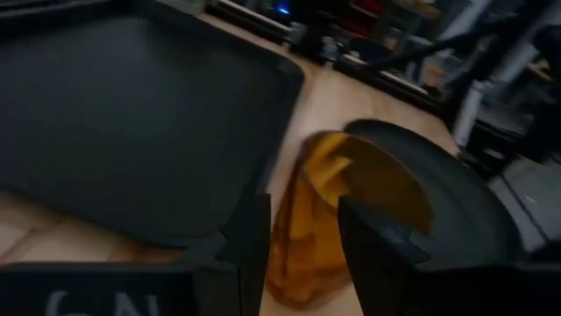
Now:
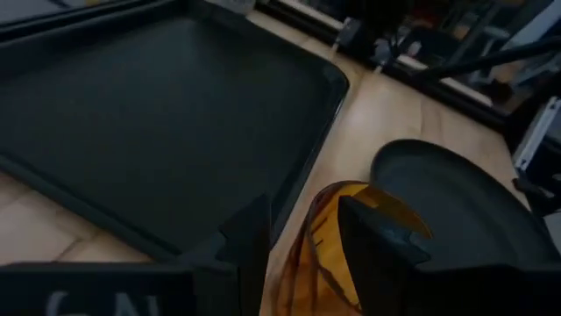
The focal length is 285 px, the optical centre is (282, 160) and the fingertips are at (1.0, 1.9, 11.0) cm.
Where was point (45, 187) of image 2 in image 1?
out of view
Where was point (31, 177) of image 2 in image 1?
out of view
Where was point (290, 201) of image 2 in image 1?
[261, 187]
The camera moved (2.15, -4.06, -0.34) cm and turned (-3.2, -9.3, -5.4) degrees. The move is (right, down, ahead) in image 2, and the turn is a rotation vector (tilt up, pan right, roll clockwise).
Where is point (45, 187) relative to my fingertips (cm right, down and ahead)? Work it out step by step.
Match in image 1: out of view, so can't triangulate
Estimated depth ≈ 23.4 cm
Right of the camera ≈ -19.8 cm
Down from the camera ≈ 2.2 cm
Offset = (right, down, depth) − fingertips = (-19.8, 2.2, 23.4) − (1.0, 1.9, 11.0) = (-20.8, 0.3, 12.4) cm
Would the fingertips close on that exact spot? no
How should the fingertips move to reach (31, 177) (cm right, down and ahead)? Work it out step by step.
Match in image 1: out of view, so can't triangulate
Estimated depth ≈ 23.5 cm
Right of the camera ≈ -21.1 cm
Down from the camera ≈ 1.4 cm
Offset = (right, down, depth) − fingertips = (-21.1, 1.4, 23.5) − (1.0, 1.9, 11.0) = (-22.1, -0.5, 12.5) cm
Would the fingertips close on that exact spot? no
